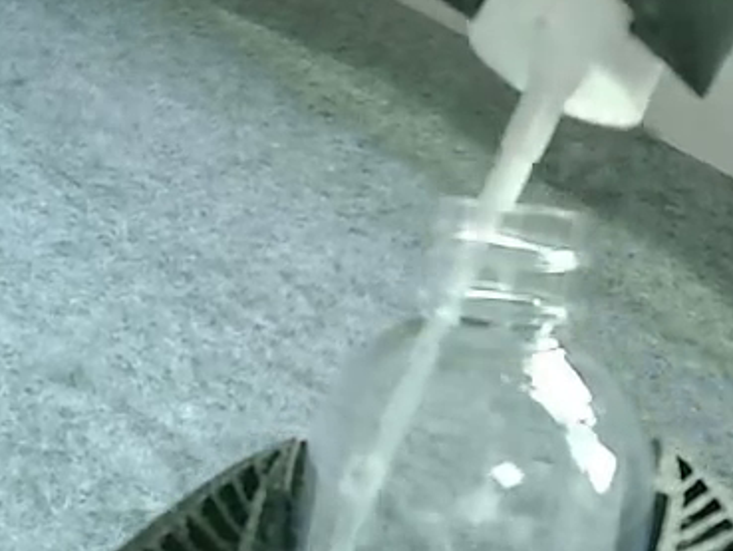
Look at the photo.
<question>What's the depth to pixel 475,496? Use cm.</question>
<answer>10.7</answer>
<question>Tell me which of pixel 229,299 and pixel 694,162 is more distant from the lens.</question>
<answer>pixel 694,162</answer>
<question>Could you work out the distance between pixel 551,142 and pixel 149,309? Use cm.</question>
<answer>24.7</answer>
<question>Has pixel 539,468 got more than 4 centimetres of space between it and the camera? Reply YES or NO.</question>
<answer>YES</answer>
